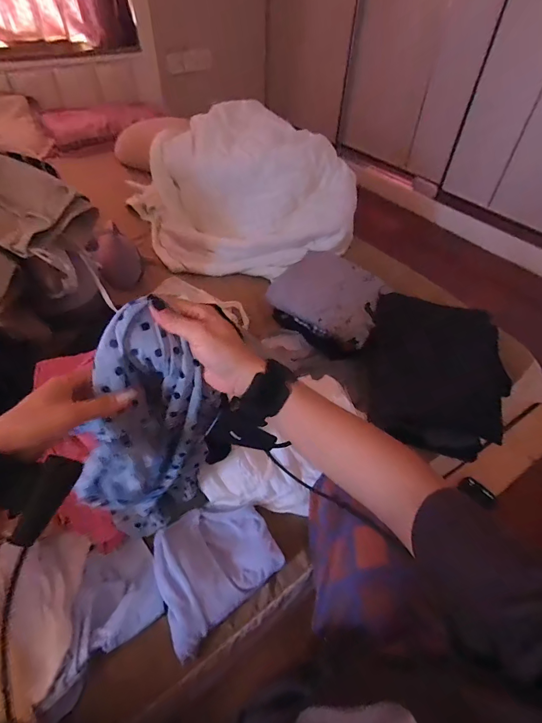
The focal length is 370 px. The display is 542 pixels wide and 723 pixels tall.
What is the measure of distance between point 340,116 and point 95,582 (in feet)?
7.209

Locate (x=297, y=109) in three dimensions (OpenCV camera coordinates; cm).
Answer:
(15.5, -145.4, 214.7)

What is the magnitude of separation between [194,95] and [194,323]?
225.6 centimetres

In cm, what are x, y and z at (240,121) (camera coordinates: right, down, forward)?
(-9.3, -73.2, 113.3)

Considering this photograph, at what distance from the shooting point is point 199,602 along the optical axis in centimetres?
50.5

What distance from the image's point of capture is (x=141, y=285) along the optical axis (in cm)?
102.4

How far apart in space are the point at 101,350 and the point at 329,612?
42.4cm

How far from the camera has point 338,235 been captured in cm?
105.3

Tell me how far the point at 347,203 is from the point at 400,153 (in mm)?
1045

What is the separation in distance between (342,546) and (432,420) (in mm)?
331

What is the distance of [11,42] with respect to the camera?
1.614m

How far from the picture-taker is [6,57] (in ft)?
5.352

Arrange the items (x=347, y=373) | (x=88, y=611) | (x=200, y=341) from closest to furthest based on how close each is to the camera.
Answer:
(x=200, y=341) < (x=88, y=611) < (x=347, y=373)

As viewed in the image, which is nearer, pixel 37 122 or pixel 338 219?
pixel 338 219

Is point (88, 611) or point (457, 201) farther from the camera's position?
point (457, 201)

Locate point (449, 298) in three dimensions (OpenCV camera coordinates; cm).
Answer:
(50.0, -17.6, 104.3)

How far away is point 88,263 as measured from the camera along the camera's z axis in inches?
30.51

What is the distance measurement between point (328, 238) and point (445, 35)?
1.037m

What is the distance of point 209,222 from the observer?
1.072m

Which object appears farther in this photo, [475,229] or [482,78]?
[475,229]

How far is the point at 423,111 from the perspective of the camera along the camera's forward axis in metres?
1.610

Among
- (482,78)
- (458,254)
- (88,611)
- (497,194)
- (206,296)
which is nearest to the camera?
(88,611)

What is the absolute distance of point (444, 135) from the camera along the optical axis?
5.155 feet
